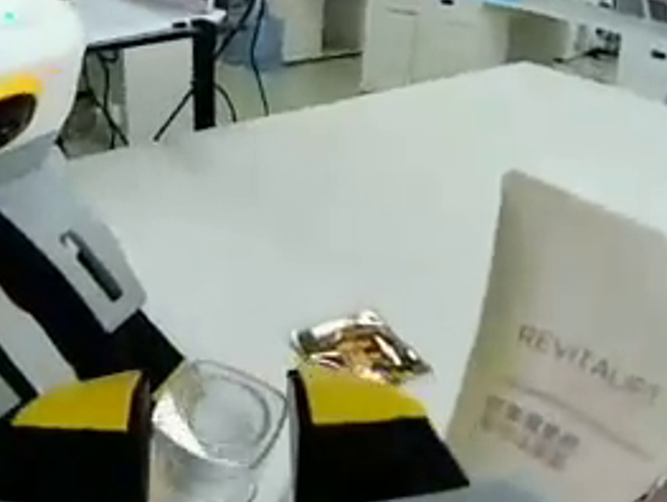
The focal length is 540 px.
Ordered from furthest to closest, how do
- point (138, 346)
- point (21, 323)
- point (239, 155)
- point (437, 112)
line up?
1. point (437, 112)
2. point (239, 155)
3. point (21, 323)
4. point (138, 346)

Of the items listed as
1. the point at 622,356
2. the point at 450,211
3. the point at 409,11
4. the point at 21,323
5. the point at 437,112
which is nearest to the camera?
the point at 622,356

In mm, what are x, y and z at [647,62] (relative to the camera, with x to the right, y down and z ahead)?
(1358, -680, 1861)

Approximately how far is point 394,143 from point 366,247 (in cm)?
22.9

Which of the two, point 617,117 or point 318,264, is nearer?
point 318,264

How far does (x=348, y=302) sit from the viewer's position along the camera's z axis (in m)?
0.360

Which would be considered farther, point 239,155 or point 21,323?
point 239,155

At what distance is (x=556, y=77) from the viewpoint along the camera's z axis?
100.0 cm

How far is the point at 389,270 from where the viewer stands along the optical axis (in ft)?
1.298

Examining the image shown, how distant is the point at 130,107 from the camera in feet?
6.339

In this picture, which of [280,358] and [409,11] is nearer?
[280,358]

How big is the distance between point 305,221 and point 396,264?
90 millimetres

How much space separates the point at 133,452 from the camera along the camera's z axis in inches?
3.14

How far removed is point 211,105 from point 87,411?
0.748 m

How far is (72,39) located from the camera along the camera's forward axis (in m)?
0.103

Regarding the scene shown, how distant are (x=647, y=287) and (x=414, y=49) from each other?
293.1 cm

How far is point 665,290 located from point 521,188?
0.033 m

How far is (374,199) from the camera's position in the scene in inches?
19.29

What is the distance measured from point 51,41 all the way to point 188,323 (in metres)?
0.245

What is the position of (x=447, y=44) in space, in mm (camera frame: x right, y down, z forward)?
(629, -1040, 2605)

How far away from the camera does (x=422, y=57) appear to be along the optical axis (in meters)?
2.747

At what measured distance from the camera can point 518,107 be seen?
0.785 m

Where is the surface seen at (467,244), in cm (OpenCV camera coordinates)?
(11.1, -0.2, 43.3)
